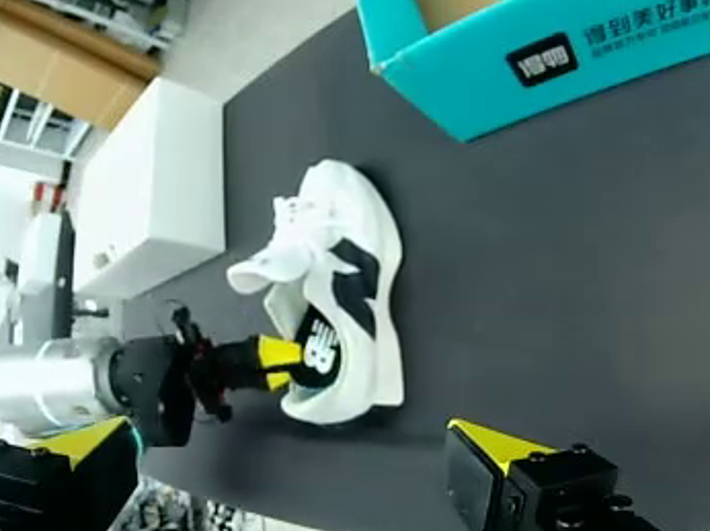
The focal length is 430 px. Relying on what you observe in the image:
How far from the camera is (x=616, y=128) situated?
0.338 metres

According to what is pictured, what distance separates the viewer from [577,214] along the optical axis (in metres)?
0.356

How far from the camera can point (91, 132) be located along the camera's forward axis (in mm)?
4172

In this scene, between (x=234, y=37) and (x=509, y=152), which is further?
(x=234, y=37)

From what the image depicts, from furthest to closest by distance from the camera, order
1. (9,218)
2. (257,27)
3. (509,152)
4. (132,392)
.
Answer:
1. (9,218)
2. (257,27)
3. (509,152)
4. (132,392)

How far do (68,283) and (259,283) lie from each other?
1521 mm

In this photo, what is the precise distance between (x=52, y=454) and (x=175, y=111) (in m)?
0.698

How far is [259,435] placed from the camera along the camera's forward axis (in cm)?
55.6

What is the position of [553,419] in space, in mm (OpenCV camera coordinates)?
(178, 132, 339)

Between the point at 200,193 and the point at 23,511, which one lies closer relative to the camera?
the point at 23,511

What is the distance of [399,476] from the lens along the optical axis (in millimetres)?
420

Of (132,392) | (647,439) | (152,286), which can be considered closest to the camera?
(647,439)

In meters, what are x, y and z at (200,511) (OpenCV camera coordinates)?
(-0.714, 1.201, 1.765)

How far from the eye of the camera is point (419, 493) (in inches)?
15.81

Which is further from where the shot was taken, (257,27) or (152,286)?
(257,27)

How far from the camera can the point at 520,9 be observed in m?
0.256

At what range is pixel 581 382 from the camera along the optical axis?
0.330 metres

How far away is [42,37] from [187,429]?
139.54 inches

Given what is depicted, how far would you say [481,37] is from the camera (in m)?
0.288

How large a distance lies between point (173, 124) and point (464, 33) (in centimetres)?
52.6

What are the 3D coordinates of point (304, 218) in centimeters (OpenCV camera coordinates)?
(-5.1, -4.9, 44.4)

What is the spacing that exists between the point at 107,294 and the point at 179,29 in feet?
10.121

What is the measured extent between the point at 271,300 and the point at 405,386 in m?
0.164
